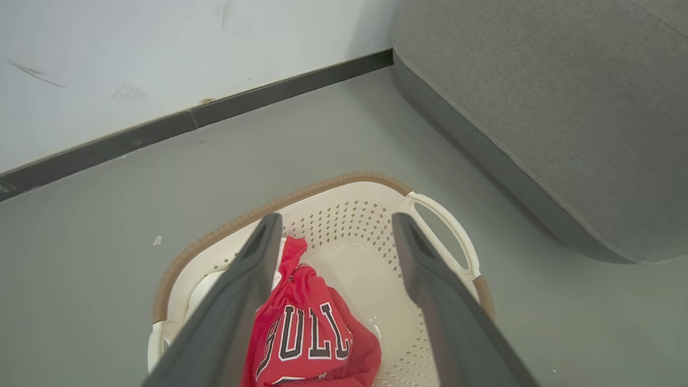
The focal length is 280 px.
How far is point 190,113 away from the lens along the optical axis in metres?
0.51

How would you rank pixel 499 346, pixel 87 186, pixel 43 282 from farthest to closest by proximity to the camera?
1. pixel 87 186
2. pixel 43 282
3. pixel 499 346

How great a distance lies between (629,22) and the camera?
0.28 m

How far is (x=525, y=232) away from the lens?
1.601 ft

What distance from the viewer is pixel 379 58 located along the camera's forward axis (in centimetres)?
64.8

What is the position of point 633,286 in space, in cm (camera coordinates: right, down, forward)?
(52.2, 16.8, 46.6)

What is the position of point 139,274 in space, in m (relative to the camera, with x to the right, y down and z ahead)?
(-0.277, 0.110, 0.365)

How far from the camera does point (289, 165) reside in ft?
1.64

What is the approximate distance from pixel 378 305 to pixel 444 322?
0.32m

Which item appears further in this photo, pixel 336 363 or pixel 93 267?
pixel 93 267

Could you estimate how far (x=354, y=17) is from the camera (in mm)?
532

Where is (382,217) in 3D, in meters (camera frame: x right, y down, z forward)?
(0.052, 0.033, 0.368)

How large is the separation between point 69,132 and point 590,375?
88.4cm

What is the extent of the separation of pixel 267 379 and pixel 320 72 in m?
0.55

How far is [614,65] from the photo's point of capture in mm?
289

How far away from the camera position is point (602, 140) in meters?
0.31

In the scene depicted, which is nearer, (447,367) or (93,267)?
(447,367)

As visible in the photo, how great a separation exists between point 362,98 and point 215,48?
0.998ft

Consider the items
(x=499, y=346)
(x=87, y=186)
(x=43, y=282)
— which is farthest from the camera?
(x=87, y=186)

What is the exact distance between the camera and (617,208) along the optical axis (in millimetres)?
325

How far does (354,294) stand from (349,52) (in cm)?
49.1

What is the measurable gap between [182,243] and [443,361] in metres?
0.41
